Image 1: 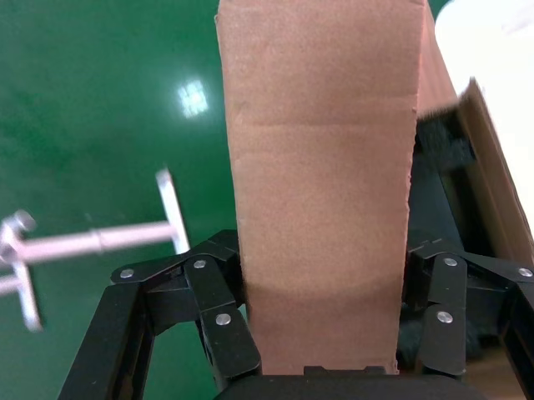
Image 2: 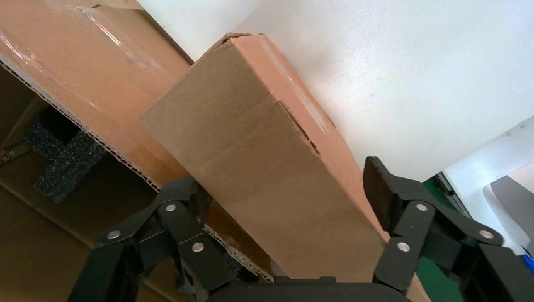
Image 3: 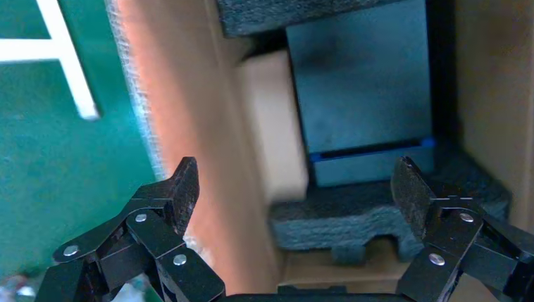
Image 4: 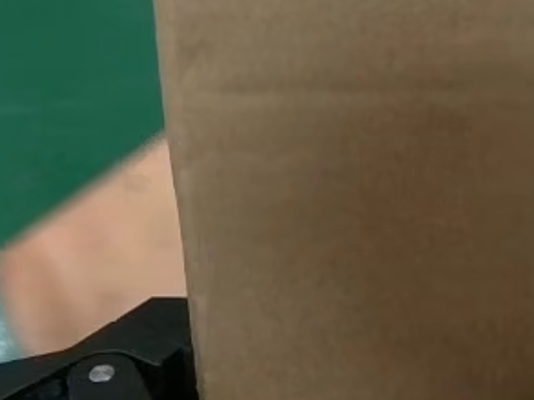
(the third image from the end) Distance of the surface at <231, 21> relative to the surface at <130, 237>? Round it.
0.27 m.
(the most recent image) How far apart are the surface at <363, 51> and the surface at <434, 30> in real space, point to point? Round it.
0.01 m.
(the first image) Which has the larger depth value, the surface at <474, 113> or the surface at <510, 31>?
The surface at <510, 31>.
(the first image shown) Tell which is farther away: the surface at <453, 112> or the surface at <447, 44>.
The surface at <447, 44>.
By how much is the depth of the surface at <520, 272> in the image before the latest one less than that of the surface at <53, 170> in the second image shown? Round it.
0.17 m.
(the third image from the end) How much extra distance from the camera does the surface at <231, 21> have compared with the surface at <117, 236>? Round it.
0.20 m.
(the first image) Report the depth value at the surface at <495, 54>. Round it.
0.54 m.
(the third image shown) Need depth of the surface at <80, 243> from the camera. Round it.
0.10 m.
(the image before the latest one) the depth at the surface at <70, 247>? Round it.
0.10 m.
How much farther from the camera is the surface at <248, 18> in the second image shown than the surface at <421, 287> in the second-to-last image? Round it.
0.23 m.
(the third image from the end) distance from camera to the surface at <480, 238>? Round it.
0.10 m.
